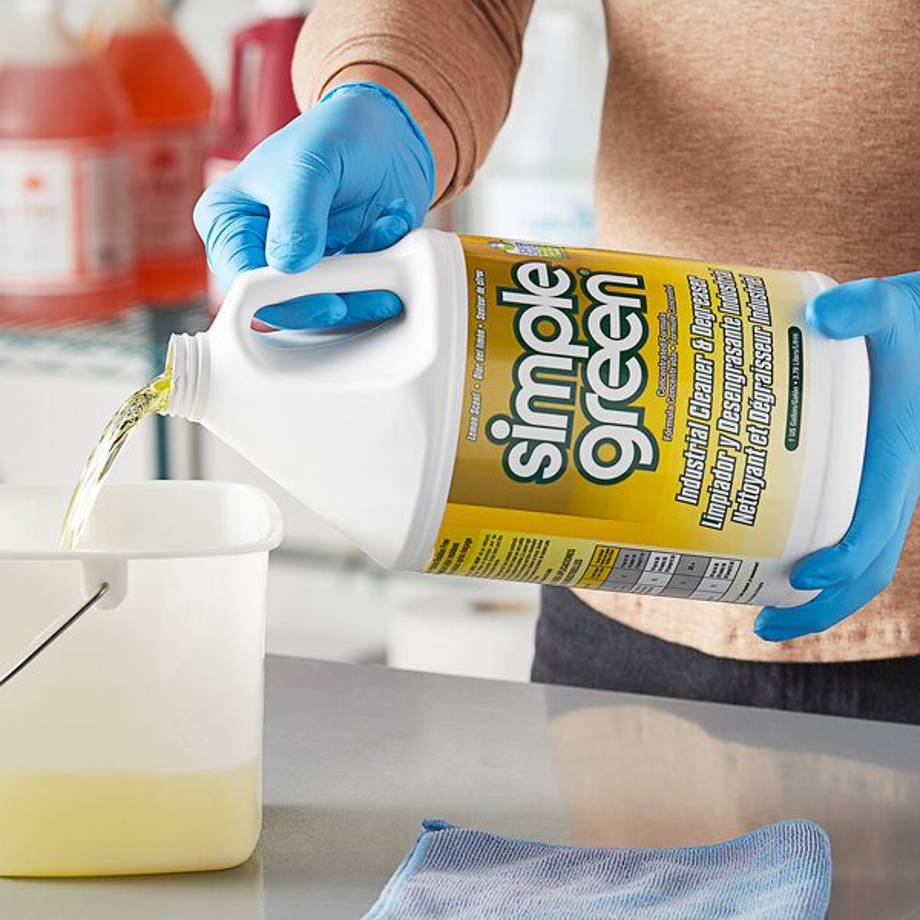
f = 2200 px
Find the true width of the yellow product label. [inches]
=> That'd be about 5.9 inches.
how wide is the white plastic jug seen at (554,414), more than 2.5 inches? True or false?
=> True
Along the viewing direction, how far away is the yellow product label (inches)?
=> The camera is 35.5 inches from the yellow product label.
